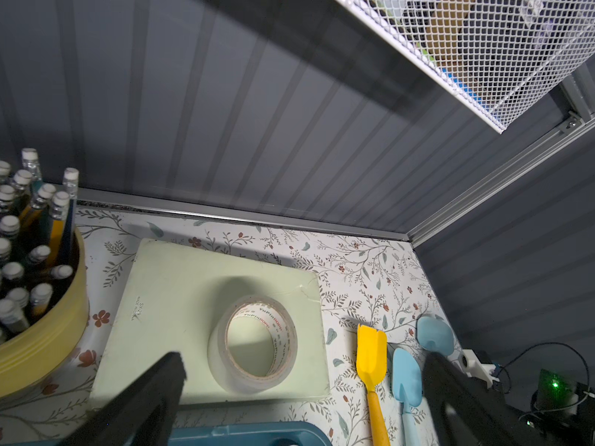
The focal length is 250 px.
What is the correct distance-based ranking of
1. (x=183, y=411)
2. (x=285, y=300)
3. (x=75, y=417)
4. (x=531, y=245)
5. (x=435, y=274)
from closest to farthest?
(x=75, y=417)
(x=183, y=411)
(x=285, y=300)
(x=531, y=245)
(x=435, y=274)

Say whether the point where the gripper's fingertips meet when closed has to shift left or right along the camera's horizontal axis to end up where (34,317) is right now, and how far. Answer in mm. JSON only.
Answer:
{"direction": "left", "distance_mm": 164}

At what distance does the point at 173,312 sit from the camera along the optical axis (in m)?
0.298

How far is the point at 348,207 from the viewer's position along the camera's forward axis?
603 mm

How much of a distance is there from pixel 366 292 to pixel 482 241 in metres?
0.365

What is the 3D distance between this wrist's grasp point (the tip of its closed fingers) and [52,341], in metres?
0.202

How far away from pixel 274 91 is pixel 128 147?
0.213 m

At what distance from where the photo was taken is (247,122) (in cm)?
35.9

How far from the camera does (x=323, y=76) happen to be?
32.9 centimetres

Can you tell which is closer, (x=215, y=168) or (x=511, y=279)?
(x=215, y=168)

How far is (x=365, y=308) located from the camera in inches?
20.30

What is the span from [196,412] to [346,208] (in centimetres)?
45.5

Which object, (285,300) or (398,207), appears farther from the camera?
(398,207)

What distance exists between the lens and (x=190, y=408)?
28.9 cm

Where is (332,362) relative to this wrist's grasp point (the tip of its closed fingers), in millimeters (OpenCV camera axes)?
(56, 166, 318)

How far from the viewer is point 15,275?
0.138m

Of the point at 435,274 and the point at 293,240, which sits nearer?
the point at 293,240

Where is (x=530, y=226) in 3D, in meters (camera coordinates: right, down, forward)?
(0.539, 0.007, 0.569)

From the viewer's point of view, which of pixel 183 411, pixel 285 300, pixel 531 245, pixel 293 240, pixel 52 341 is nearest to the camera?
pixel 52 341

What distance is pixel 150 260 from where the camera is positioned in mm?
312

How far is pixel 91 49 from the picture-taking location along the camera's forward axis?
25.3 centimetres

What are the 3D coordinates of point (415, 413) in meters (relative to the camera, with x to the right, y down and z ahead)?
(0.211, 0.317, 0.442)

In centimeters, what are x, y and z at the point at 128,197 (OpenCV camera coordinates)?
(-26.8, -3.8, 40.1)

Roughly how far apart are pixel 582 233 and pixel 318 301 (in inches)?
22.19

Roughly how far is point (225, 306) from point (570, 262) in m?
0.687

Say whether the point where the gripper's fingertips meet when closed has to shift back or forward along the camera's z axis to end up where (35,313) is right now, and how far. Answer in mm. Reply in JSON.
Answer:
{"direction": "forward", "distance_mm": 57}

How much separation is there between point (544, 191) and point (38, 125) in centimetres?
89.9
